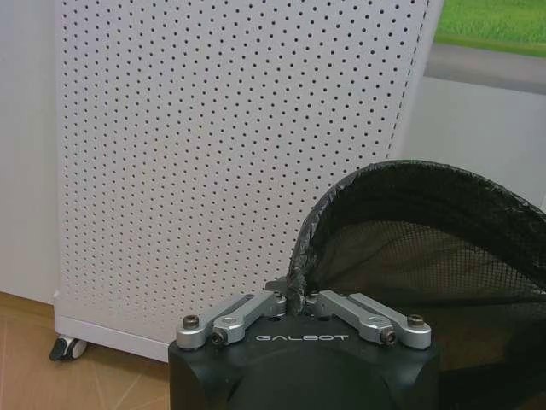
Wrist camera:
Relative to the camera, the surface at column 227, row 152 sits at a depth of 50.0 centimeters.
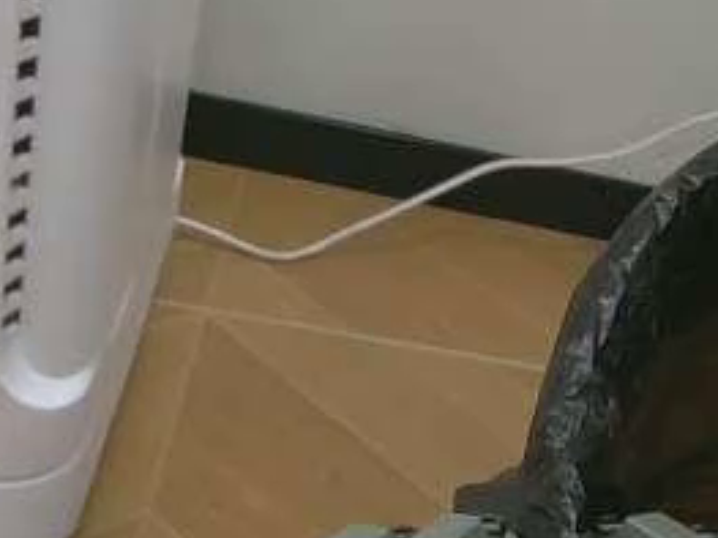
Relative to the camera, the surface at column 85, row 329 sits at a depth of 43.2 centimeters.
